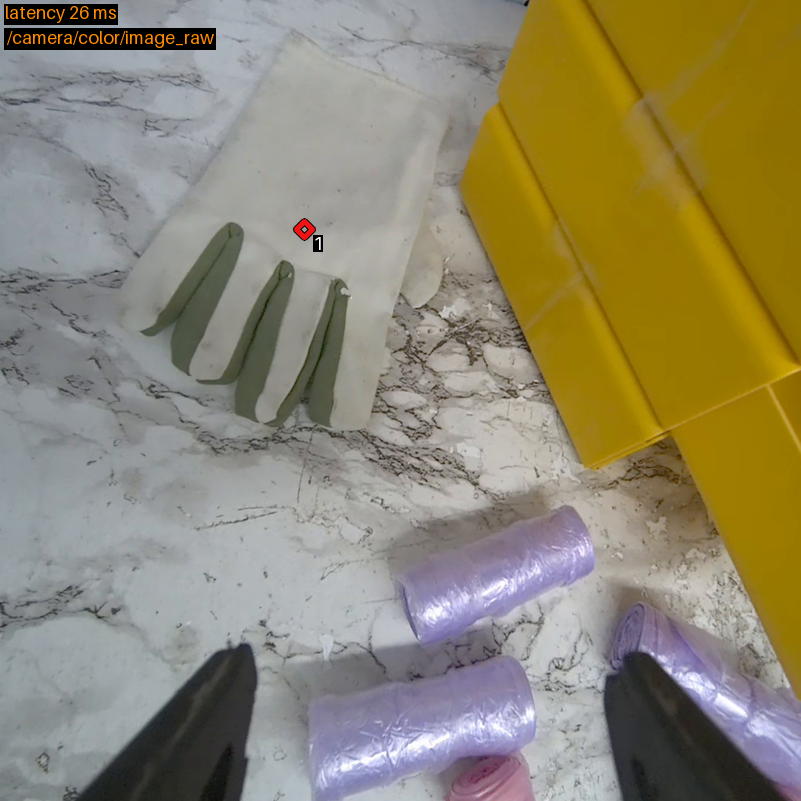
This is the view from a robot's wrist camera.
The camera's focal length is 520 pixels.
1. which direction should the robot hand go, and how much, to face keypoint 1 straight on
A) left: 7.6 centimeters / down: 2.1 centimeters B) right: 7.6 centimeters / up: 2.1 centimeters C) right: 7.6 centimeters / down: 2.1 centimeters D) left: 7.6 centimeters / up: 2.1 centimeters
D)
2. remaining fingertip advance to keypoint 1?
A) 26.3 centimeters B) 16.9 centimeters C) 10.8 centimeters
A)
